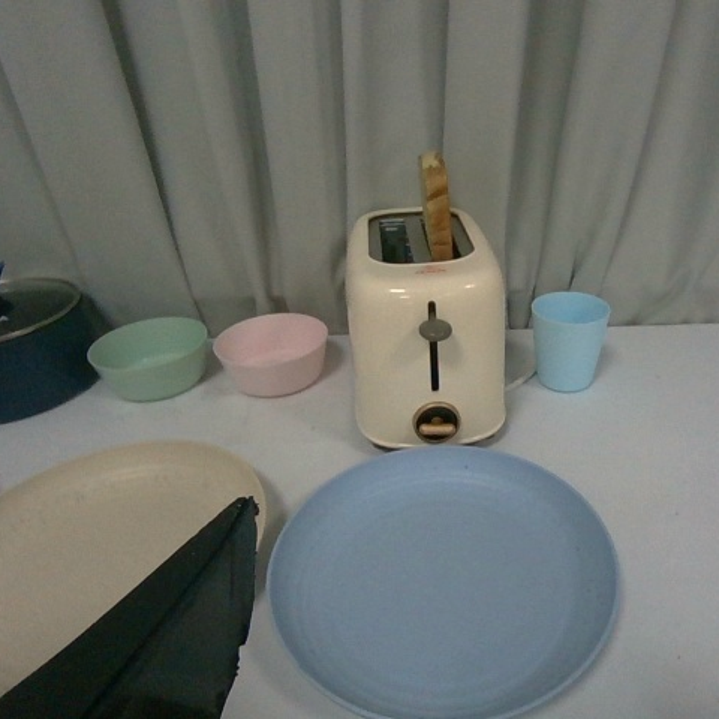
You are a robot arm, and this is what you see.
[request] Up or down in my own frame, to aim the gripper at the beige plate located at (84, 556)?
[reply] Down.
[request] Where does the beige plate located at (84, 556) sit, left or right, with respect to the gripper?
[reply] Left.
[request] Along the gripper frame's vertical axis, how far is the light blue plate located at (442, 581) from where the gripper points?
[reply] Down 256 millimetres.
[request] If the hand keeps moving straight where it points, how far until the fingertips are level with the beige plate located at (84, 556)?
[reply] 224 millimetres.
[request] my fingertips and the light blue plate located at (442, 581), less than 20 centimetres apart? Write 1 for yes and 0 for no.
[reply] 0
